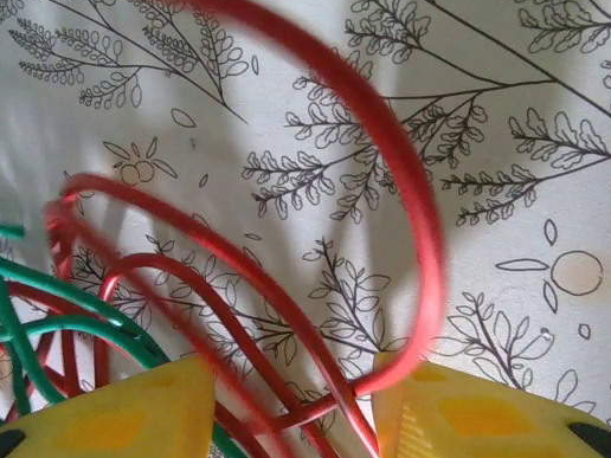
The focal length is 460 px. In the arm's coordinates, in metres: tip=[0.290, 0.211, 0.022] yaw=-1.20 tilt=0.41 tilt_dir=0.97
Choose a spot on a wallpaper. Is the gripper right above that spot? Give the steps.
Wallpaper: at (512, 50)
Where the gripper would land: (303, 355)
Offset right in the picture ≈ 0.041 m
Offset up in the picture ≈ 0.064 m
Picture right, in the arm's axes = (cos(yaw), sin(yaw)) = (cos(-1.20), sin(-1.20)) = (0.362, -0.932)
Picture up, in the arm's axes = (-sin(yaw), cos(yaw)) = (0.932, 0.362)
Move = offset right × picture right + offset up × picture up = 0.041 × (0.362, -0.932) + 0.064 × (0.932, 0.362) = (0.074, -0.015) m
New position = tip + move = (0.290, 0.211) + (0.074, -0.015) = (0.364, 0.196) m
Length of the move = √(0.074² + (-0.015)²) = 0.076 m
Lined up (within 0.02 m)? 0.076 ≥ 0.02, so no
